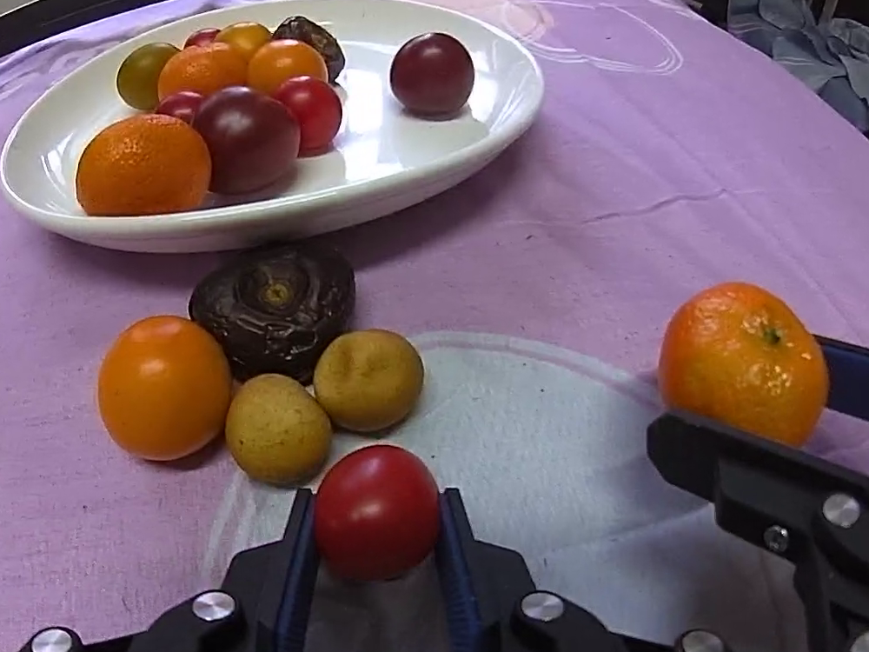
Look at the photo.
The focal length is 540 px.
Operator: If a cover slid in from the right edge of the image, would the orange tomato @ (164, 388) be hidden before or after the small red tomato @ (375, 524)?
Robot: after
Operator: A vertical line starts at the photo's centre and slides sideways. To cross the orange tomato @ (164, 388) before reaching a side edge, which way should it slide, right or left?
Robot: left
Operator: Which half of the frame is the worse place to drop a tool that must not touch the dark wrinkled fruit @ (272, 312), left or right?
Robot: left
